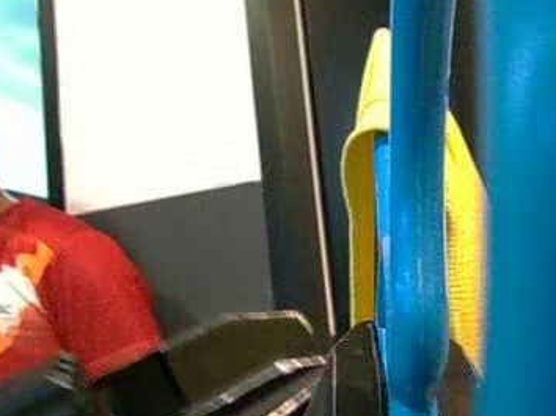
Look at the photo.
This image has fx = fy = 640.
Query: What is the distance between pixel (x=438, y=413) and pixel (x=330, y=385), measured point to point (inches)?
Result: Around 0.6 inches.
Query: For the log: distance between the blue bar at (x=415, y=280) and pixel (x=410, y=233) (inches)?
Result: About 0.2 inches apart.
